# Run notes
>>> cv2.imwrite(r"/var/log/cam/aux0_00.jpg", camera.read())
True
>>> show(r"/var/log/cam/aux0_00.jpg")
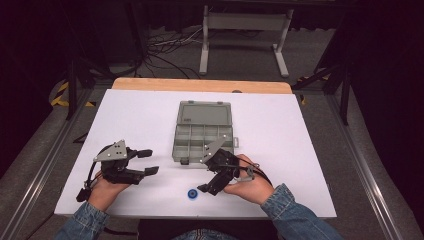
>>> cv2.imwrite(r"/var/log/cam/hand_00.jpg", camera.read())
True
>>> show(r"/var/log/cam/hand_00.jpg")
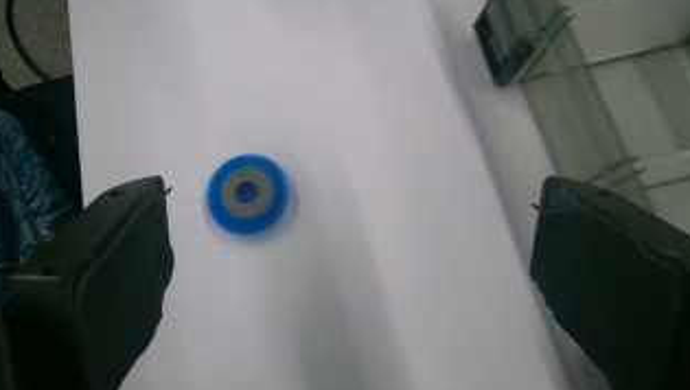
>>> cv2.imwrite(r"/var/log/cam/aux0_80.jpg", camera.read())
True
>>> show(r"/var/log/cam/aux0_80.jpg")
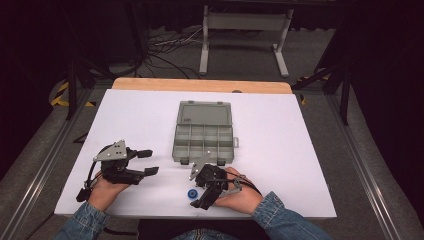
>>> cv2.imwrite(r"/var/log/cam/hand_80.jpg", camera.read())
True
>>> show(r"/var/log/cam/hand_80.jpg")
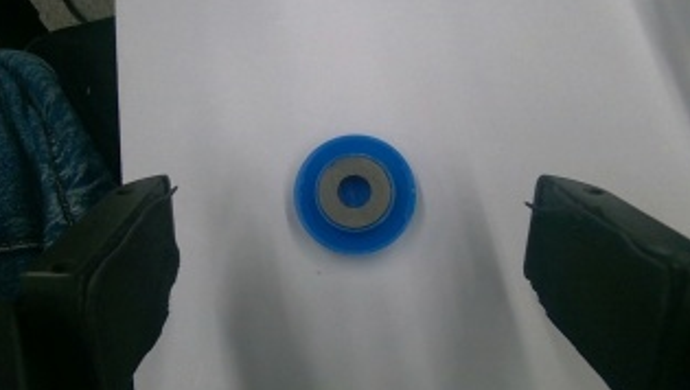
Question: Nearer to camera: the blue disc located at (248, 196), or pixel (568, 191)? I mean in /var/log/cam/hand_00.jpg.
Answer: pixel (568, 191)

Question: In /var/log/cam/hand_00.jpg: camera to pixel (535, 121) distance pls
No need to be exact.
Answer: 177mm

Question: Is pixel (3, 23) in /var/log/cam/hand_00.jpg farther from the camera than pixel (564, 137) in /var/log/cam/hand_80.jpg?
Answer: yes

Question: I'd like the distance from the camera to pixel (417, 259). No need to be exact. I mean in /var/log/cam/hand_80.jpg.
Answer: 118mm

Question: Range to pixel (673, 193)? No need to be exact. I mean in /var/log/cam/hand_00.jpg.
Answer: 170mm

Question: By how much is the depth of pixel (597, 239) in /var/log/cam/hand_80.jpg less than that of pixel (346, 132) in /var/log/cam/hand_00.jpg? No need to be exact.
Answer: 100mm

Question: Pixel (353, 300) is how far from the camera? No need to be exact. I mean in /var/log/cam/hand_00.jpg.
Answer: 161mm

